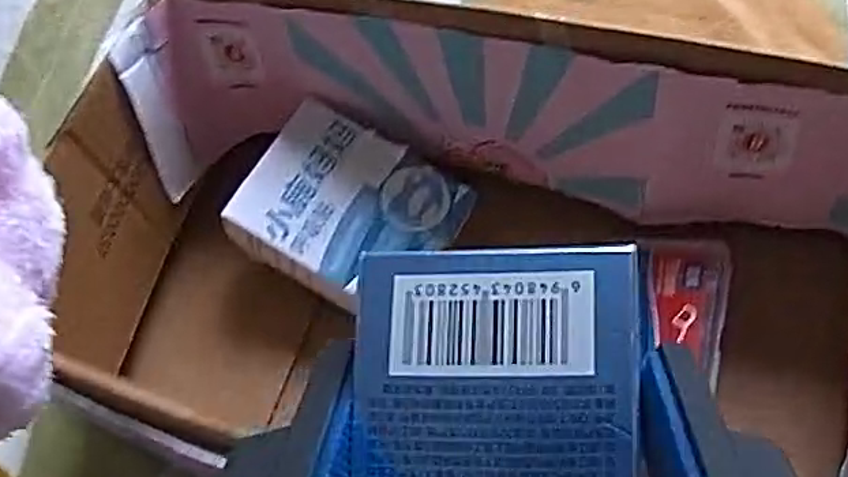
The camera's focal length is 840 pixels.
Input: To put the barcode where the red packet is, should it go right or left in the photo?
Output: right
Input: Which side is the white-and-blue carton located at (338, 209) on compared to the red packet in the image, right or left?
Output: left
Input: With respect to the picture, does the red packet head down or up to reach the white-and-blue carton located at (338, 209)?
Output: up
